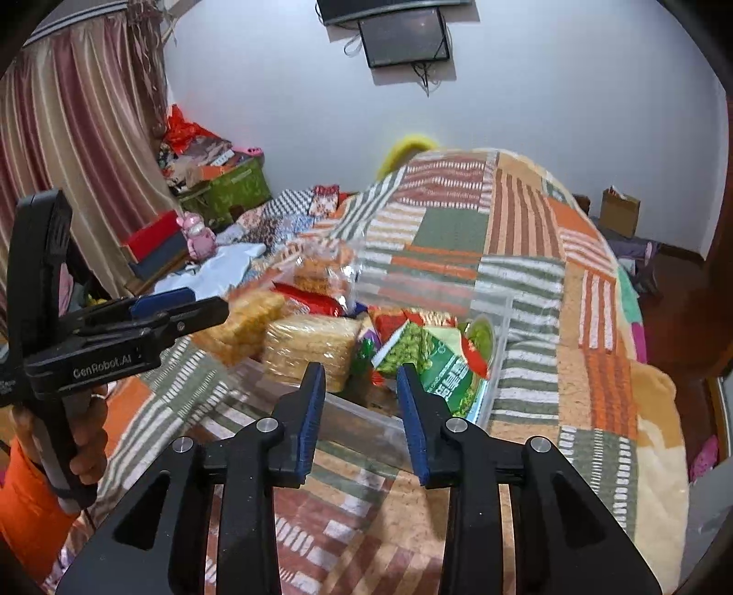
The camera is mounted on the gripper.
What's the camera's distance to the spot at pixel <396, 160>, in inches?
around 54.4 in

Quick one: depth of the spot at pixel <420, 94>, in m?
around 1.090 m

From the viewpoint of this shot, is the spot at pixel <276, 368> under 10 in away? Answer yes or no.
yes

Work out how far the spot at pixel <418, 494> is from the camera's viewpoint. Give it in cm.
around 16.8 cm

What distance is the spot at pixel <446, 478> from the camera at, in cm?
around 6.4 cm

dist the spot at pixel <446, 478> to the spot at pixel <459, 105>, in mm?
around 1501 mm

